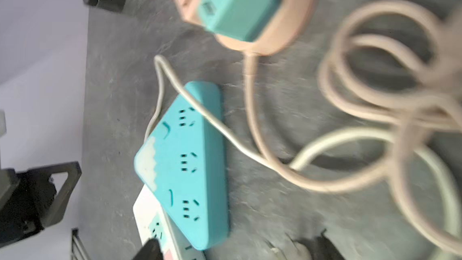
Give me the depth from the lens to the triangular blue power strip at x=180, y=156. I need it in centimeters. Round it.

27 cm

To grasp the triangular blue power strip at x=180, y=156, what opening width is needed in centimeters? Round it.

12 cm

